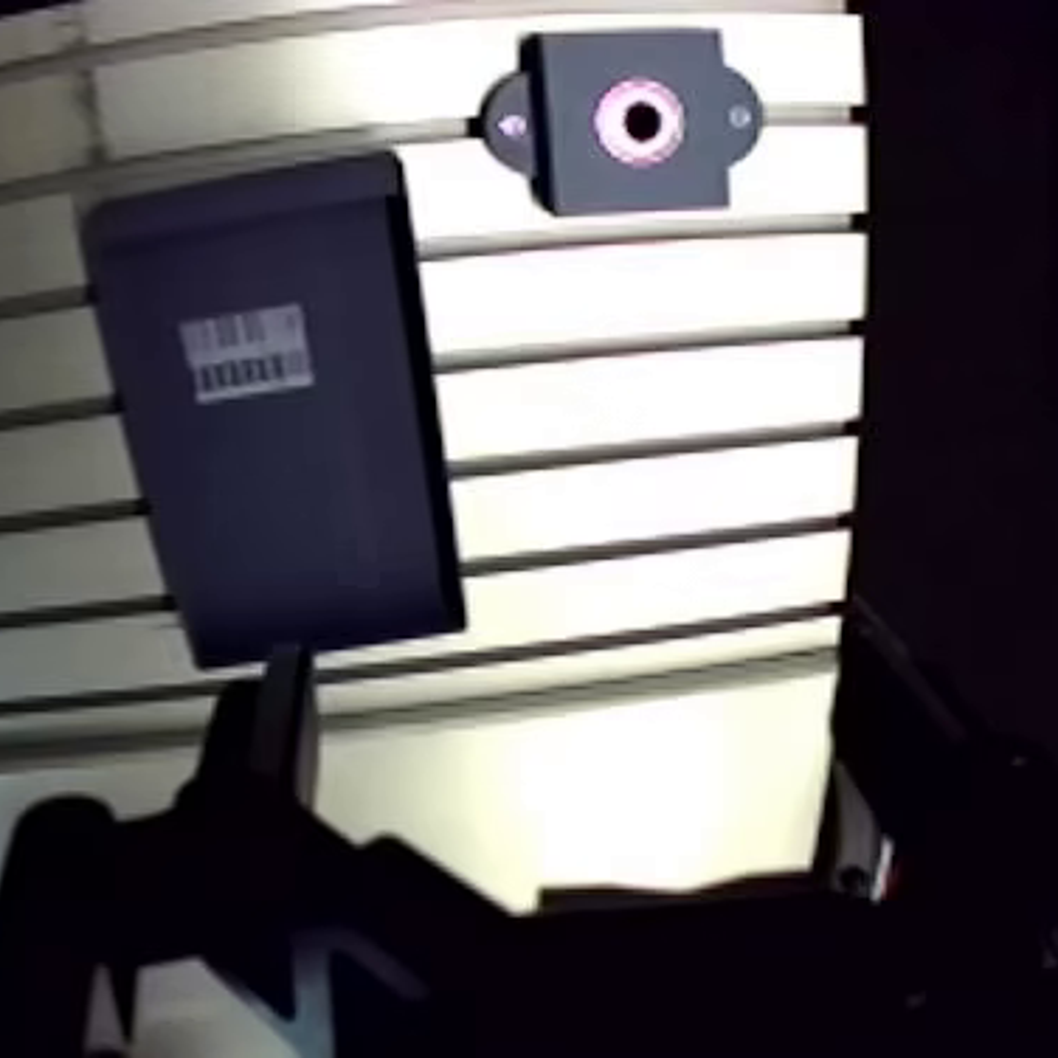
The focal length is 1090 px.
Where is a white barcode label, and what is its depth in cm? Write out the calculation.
Location: (249, 358)
Opposite edges: (191, 363), (305, 345)
Apparent size = sqrt((305 - 191)^2 + (363 - 345)^2) = 115 px
Actual size ≈ 4.8 cm
Distance from the camera = focal length * actual size / apparent size = 1090 * 4.8 / 115 = 45.5 cm
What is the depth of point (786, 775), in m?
0.557
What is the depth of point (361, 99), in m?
0.408
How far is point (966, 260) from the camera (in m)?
1.422
